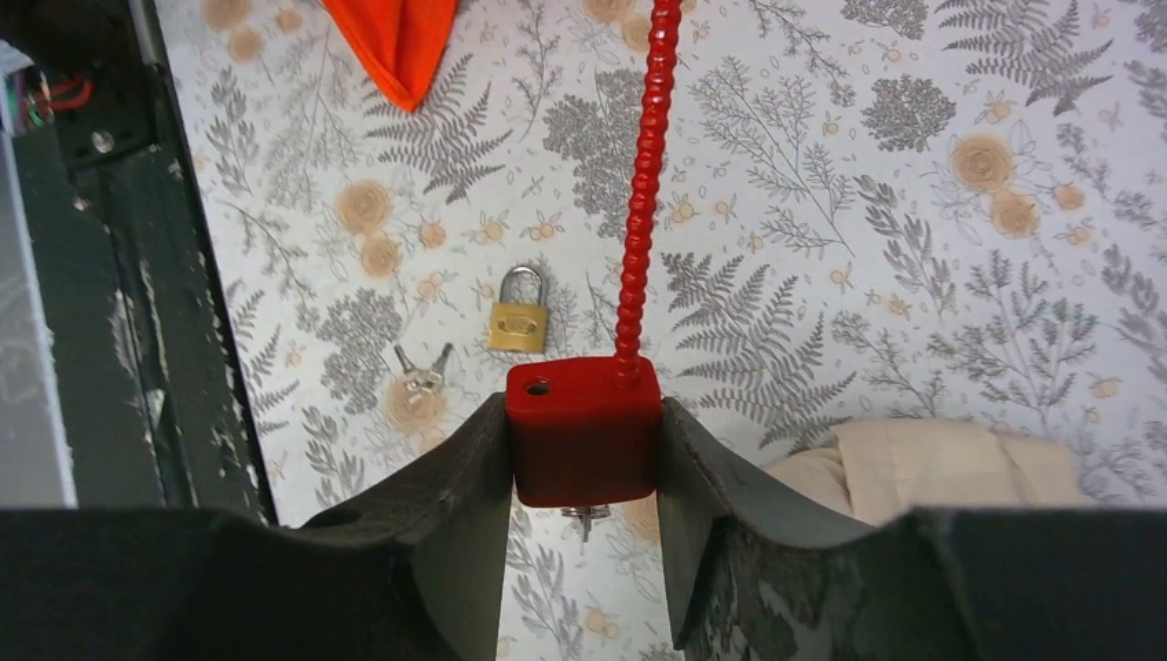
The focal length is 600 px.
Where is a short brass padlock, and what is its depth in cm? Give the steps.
Location: (516, 317)
Edges: (492, 305), (547, 311)
Apparent span = √((547 − 492)² + (311 − 305)²) = 55 px
Physical span ≈ 3.6 cm
Distance = focal length × physical span ÷ apparent span = 600 × 3.6 ÷ 55 = 39.3 cm
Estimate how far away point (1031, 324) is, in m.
0.374
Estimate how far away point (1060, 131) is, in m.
0.398
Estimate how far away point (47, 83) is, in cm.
45.5
